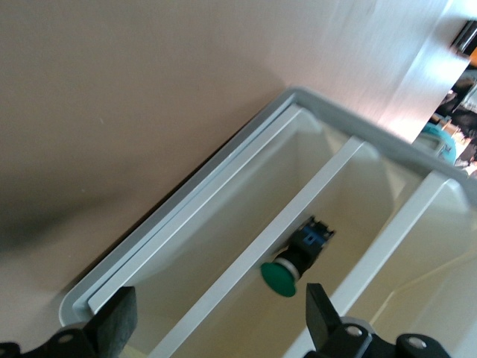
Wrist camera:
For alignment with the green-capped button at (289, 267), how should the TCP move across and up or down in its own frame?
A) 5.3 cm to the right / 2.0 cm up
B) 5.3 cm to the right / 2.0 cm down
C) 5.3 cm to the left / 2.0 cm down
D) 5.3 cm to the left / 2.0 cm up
B
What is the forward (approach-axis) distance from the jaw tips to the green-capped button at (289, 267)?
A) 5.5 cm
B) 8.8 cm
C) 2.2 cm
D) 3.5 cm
B
